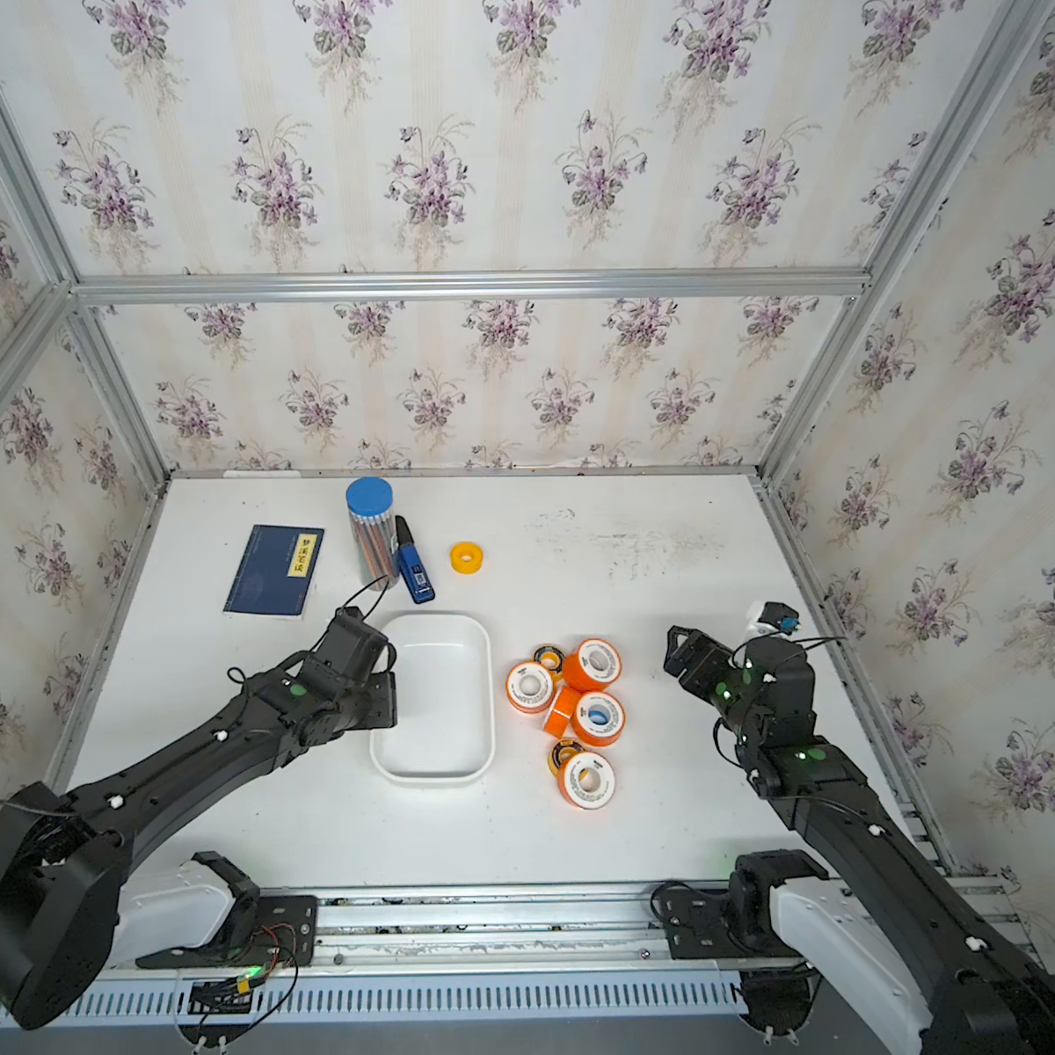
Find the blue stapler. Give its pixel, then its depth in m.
(417, 579), 1.030 m
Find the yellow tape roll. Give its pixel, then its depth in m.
(466, 558), 1.100 m
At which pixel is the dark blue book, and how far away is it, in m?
(279, 563), 1.087 m
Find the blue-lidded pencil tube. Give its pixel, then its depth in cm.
(371, 499), 93.6 cm
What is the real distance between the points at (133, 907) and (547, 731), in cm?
54.7
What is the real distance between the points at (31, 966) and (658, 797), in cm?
71.0
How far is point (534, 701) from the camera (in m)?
0.908
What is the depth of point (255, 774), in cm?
56.1
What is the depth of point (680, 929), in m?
0.743
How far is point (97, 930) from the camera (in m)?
0.423
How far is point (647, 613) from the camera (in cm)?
107.9
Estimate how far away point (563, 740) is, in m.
0.885
